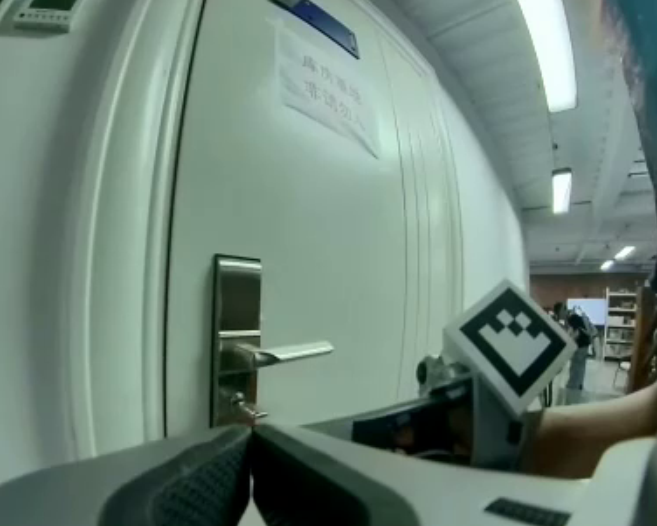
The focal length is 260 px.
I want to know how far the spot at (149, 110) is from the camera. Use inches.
10.1 in.
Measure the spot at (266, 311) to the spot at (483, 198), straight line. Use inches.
61.6 in.
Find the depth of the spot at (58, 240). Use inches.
7.0 in.
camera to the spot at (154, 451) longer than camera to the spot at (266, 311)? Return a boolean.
False
